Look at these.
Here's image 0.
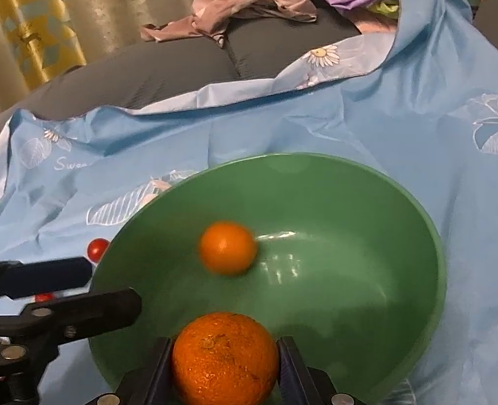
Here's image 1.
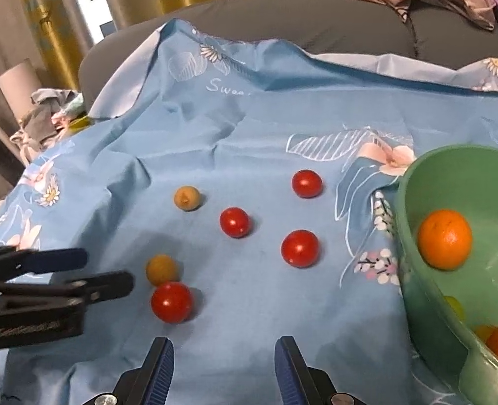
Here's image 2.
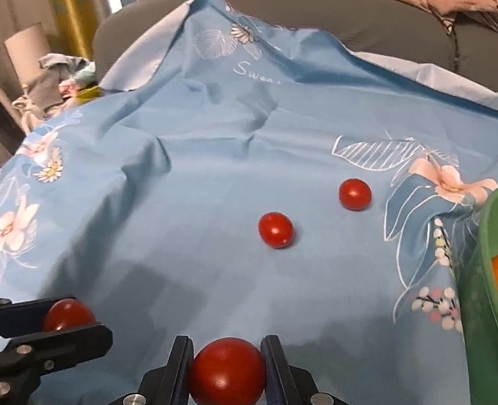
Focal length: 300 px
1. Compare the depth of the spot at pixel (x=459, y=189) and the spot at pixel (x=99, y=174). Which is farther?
the spot at pixel (x=99, y=174)
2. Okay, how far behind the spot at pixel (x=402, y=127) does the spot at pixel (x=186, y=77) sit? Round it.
approx. 13 centimeters
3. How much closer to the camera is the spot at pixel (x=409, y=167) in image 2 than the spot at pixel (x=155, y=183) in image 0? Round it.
8 centimeters
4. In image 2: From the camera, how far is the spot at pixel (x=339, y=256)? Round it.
approx. 22 centimeters
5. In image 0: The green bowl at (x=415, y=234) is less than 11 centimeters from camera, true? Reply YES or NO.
NO
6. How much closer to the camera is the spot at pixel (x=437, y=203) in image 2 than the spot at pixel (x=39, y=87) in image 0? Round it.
39 centimeters
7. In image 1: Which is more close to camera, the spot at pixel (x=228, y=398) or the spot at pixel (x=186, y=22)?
the spot at pixel (x=228, y=398)
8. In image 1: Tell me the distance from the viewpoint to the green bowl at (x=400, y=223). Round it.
approx. 15 centimeters
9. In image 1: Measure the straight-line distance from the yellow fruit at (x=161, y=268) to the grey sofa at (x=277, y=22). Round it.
approx. 53 centimeters
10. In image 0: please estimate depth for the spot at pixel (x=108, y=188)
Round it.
approx. 43 centimeters
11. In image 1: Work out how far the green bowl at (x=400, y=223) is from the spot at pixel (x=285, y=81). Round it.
approx. 46 centimeters
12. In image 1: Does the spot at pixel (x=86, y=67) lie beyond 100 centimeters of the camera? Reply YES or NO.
NO
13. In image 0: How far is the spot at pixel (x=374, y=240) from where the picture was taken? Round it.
approx. 20 centimeters
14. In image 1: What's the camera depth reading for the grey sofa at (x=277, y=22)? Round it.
approx. 53 centimeters
